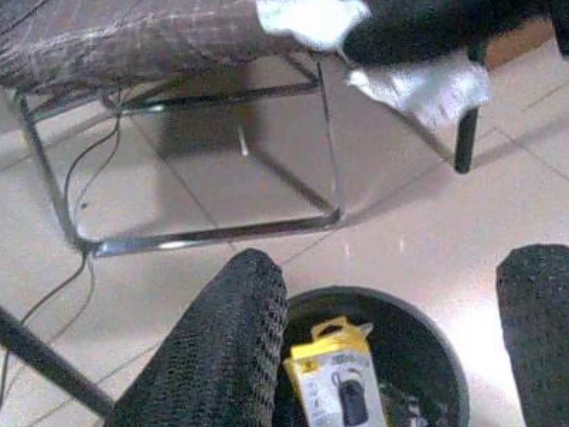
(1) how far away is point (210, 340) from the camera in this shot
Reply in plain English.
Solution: In camera coordinates, point (210, 340) has a depth of 7.3 centimetres.
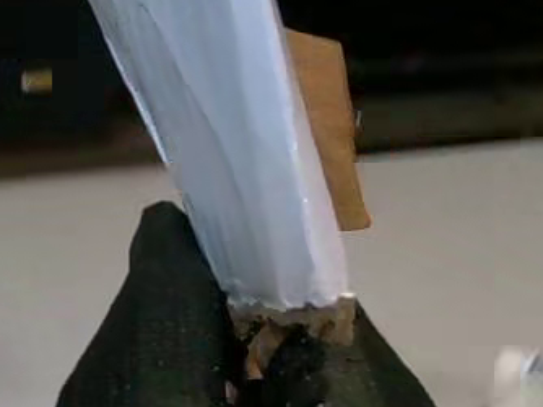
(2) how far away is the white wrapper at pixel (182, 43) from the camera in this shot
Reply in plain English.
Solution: In camera coordinates, the white wrapper at pixel (182, 43) has a depth of 6.8 centimetres.
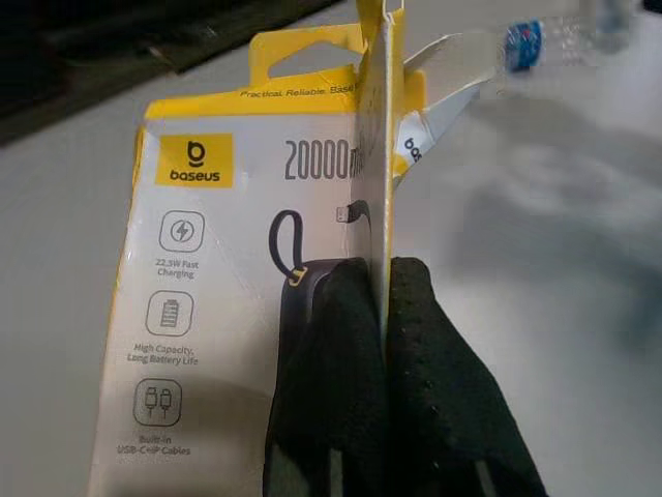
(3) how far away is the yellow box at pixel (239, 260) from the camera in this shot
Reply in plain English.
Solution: In camera coordinates, the yellow box at pixel (239, 260) has a depth of 11.8 centimetres.
